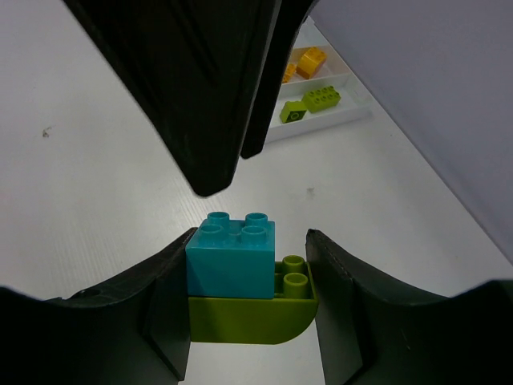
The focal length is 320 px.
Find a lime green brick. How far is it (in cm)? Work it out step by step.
Pixel: (319, 99)
Opposite edges: (318, 89), (325, 108)
Span in the image = sqrt((325 - 318)^2 + (108 - 89)^2) = 20 px
Actual span ≈ 3.6 cm
Depth = focal length * actual span / span in the image = 320 * 3.6 / 20 = 57.6 cm
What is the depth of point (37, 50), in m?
0.46
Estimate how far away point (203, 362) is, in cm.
31.0
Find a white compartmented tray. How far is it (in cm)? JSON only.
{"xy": [335, 74], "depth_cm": 61.2}
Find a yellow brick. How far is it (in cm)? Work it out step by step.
Pixel: (313, 59)
Opposite edges: (302, 56), (318, 68)
Span in the image = sqrt((318 - 302)^2 + (68 - 56)^2) = 20 px
Actual span ≈ 3.6 cm
Depth = focal length * actual span / span in the image = 320 * 3.6 / 20 = 57.6 cm
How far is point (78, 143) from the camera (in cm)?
39.7
